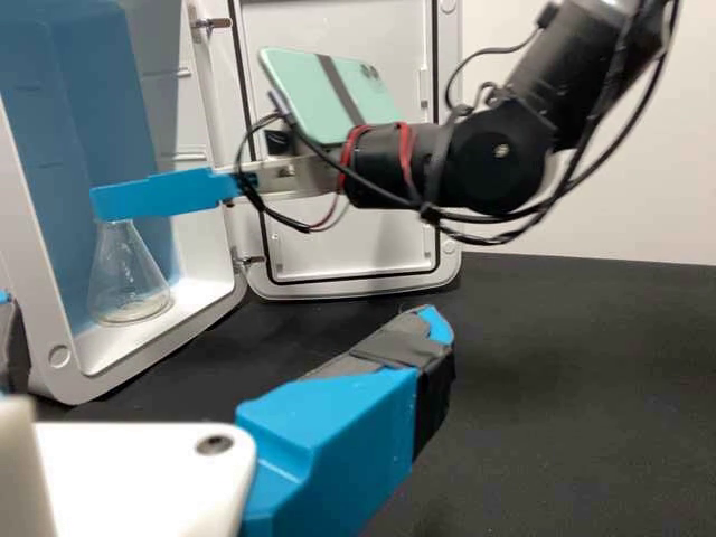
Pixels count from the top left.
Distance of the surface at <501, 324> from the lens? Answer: 534 millimeters
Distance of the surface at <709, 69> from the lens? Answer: 596 millimeters
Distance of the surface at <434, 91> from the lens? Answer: 551 millimeters
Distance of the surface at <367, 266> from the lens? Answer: 624 millimeters
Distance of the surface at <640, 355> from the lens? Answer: 461 millimeters
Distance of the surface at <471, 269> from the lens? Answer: 702 millimeters
